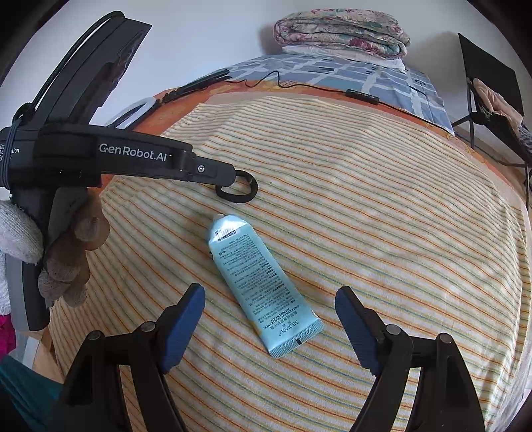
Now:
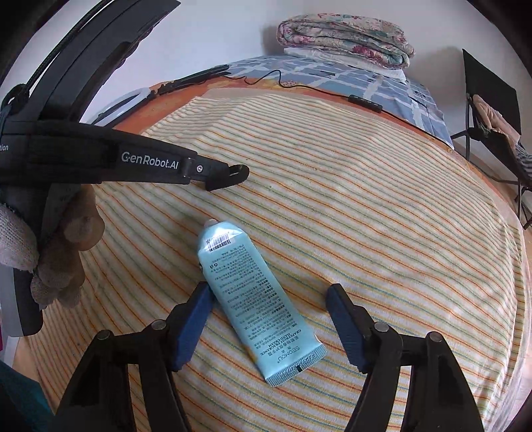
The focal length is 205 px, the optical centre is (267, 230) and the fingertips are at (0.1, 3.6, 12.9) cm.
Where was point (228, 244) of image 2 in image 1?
[234, 234]
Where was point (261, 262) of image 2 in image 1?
[263, 248]
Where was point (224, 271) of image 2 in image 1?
[231, 257]
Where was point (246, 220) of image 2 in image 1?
[250, 213]
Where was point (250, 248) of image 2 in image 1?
[254, 236]
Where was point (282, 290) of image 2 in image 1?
[282, 271]
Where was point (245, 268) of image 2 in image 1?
[249, 253]
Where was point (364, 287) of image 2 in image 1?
[358, 266]
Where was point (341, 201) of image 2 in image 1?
[335, 191]
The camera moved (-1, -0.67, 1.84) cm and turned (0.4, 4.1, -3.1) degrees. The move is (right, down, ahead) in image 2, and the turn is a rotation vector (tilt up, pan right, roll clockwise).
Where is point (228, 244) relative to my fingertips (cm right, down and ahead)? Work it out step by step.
In image 1: (234, 234)
Lens distortion: small
With the camera's turn undone = (234, 234) rotated by (-0.4, -4.1, 3.1) degrees = (219, 233)
Disparity in y = 233 - 244 = -11 px
Pixels from centre = 233 - 230 = 3 px
Depth = (focal length * move down - pixels from centre * move ahead) / disparity = (205 * (-0.67) - 3 * 1.84) / (-11) = (-137.35 - 5.52) / (-11) = -142.87 / (-11) = 13.0 cm
Right of the camera = (x - centre x) * depth / focal length = (228 - 267) * 13.0 / 205 = -2.5 cm
Down from the camera = (y - centre y) * depth / focal length = (244 - 230) * 13.0 / 205 = 0.9 cm
From the fingertips = (right, down, depth) - fingertips = (-2.5, 0.9, 13.0) - (0.1, 3.6, 12.9) = (-2.6, -2.7, 0.1) cm
Would closing now pinch that exact spot? no
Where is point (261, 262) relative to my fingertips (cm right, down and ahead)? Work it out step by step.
In image 1: (263, 248)
Lens distortion: small
With the camera's turn undone = (263, 248) rotated by (-0.4, -4.1, 3.1) degrees = (247, 249)
Disparity in x = 247 - 261 = -14 px
Pixels from centre = 247 - 267 = -20 px
Depth = (focal length * move right - pixels from centre * move ahead) / disparity = (205 * (-1) - (-20) * 1.84) / (-14) = (-205 - (-36.8)) / (-14) = -168.2 / (-14) = 12.0 cm
Right of the camera = (x - centre x) * depth / focal length = (261 - 267) * 12.0 / 205 = -0.4 cm
Down from the camera = (y - centre y) * depth / focal length = (262 - 230) * 12.0 / 205 = 1.9 cm
From the fingertips = (right, down, depth) - fingertips = (-0.4, 1.9, 12.0) - (0.1, 3.6, 12.9) = (-0.5, -1.7, -0.9) cm
Would closing now pinch that exact spot? no
